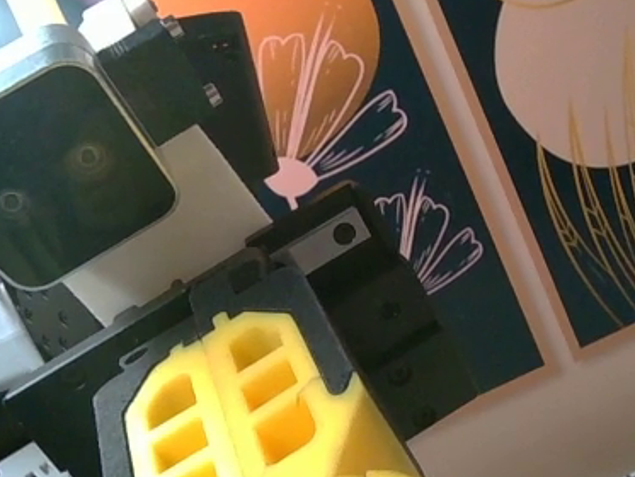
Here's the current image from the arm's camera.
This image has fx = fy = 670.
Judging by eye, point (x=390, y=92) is 688 millimetres from the camera.
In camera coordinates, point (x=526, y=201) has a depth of 703 millimetres.
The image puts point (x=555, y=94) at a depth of 697 millimetres.
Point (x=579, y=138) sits 701 millimetres from the camera.
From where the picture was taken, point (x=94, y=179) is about 148 millimetres away.
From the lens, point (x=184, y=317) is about 167 millimetres away.
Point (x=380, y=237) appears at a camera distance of 179 millimetres.
